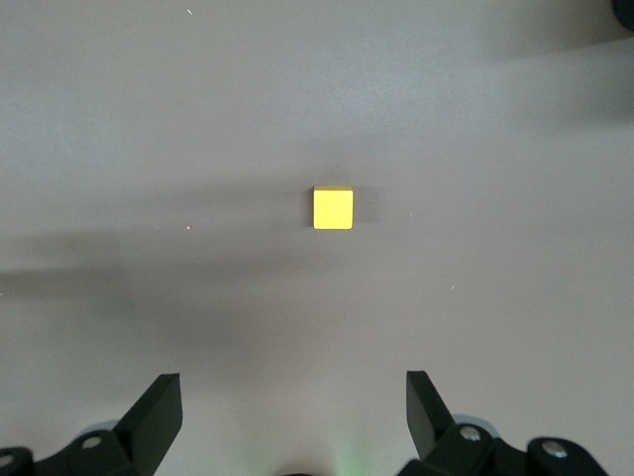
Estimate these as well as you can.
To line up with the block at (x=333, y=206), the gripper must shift right.
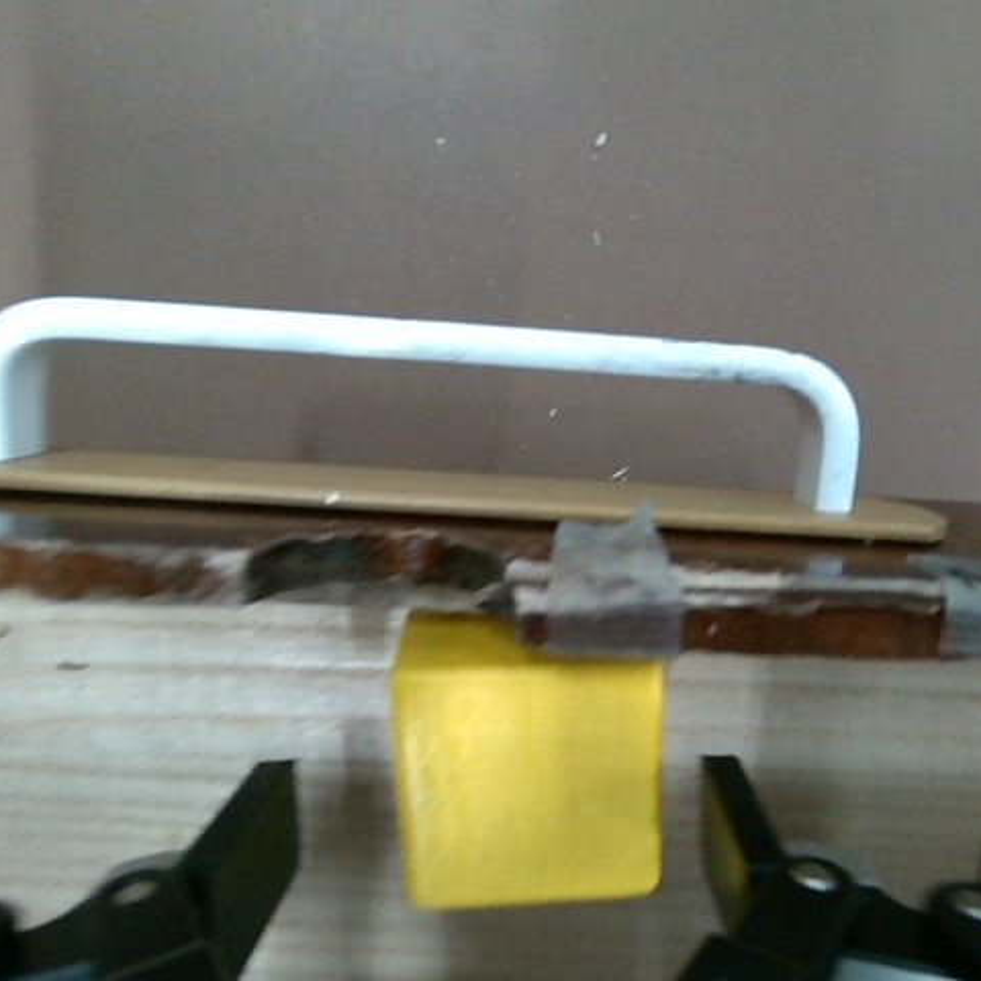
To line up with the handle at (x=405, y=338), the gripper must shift left.
